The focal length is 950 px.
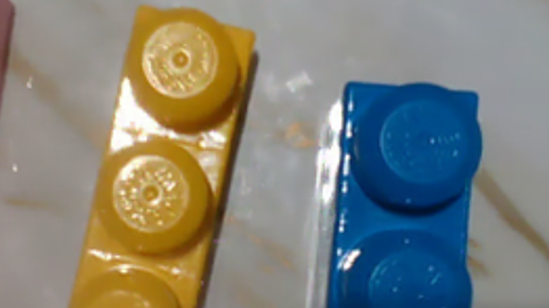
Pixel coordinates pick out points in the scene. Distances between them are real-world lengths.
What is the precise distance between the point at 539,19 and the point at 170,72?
107 mm

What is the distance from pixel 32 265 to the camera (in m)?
0.255

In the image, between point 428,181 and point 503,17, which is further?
point 503,17

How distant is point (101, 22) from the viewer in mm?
261

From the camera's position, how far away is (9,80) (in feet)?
0.850

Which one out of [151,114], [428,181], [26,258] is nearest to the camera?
[428,181]

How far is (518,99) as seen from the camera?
263 mm

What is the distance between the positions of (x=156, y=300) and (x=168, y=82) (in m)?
0.051

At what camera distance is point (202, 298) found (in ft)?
0.838

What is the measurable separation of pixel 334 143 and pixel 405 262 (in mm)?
70

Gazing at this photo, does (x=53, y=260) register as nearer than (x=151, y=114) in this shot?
No

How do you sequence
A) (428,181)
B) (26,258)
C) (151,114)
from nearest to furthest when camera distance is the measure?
(428,181), (151,114), (26,258)

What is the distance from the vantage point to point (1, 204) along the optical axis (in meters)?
0.256

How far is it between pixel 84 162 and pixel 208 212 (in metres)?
0.043

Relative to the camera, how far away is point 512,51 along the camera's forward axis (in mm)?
264

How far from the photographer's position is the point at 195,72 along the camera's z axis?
0.223 metres

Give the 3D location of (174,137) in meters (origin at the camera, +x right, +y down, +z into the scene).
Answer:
(-0.025, -0.004, 0.238)

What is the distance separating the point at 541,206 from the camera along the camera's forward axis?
26.0 centimetres

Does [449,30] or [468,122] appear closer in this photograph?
[468,122]

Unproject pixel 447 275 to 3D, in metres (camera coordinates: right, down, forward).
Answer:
(0.035, 0.025, 0.195)

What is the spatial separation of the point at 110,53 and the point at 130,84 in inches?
1.31

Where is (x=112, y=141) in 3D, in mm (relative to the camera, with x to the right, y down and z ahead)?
(-41, -3, 239)
